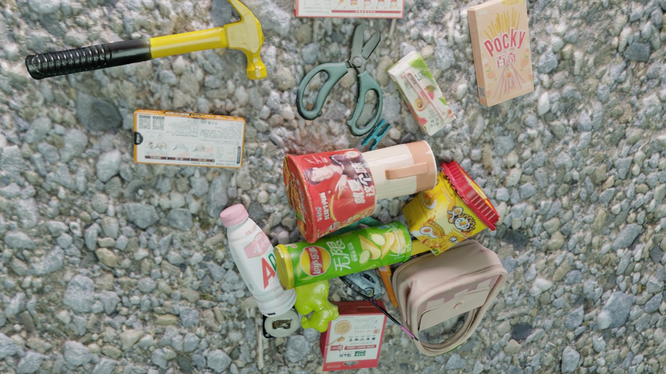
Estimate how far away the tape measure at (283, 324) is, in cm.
85.4
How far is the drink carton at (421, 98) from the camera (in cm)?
73.8
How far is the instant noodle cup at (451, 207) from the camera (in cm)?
80.2
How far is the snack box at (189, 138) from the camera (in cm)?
69.6
